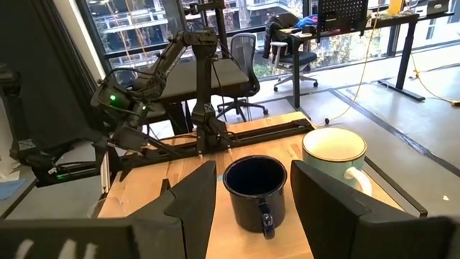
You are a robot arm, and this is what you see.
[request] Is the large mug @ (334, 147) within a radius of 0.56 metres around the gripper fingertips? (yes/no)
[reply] Yes.
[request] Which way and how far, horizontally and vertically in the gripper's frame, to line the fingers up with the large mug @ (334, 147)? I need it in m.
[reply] Right 0.144 metres, then down 0.094 metres.
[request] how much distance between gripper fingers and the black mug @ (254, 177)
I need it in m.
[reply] 0.320 metres.
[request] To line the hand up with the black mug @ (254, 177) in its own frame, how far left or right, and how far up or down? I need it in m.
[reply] Right 0.027 metres, then down 0.172 metres.
